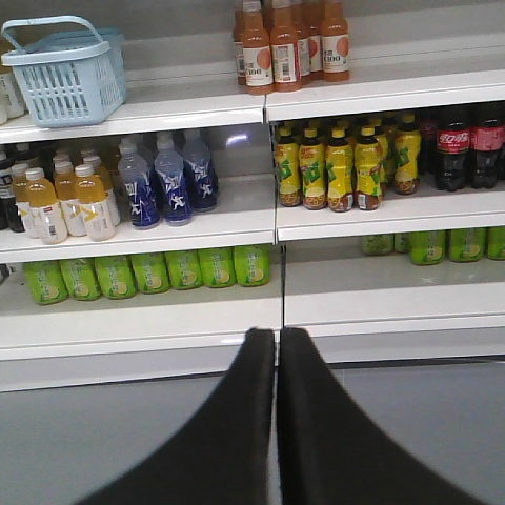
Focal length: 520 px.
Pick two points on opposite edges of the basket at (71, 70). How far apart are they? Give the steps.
True size ≈ 24.1 cm
Opposite edges: (15, 74), (122, 67)
Apparent size = √((122 - 15)² + (74 - 67)²) = 107 px
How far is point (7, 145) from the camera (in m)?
1.323
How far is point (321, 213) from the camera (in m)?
1.312
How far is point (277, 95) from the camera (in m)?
1.205
